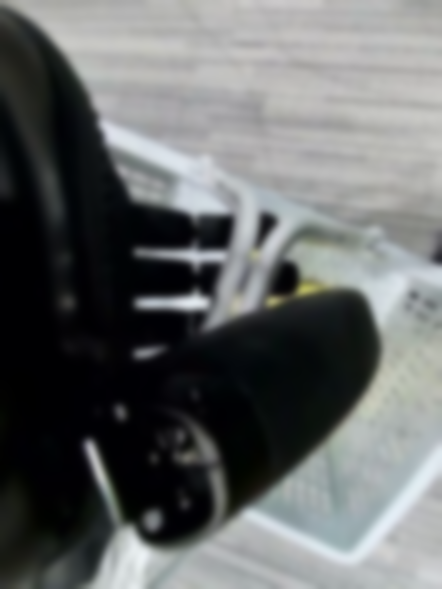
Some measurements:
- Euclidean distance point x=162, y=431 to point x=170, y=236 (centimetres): 8.0
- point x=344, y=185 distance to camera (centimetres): 56.7
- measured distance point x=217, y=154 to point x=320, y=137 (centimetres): 19.2
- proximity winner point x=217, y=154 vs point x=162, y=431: point x=162, y=431
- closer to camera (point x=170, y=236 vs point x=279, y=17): point x=170, y=236
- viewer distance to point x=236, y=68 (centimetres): 62.1
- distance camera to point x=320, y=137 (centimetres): 57.9
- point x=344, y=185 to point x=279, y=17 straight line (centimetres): 33.3
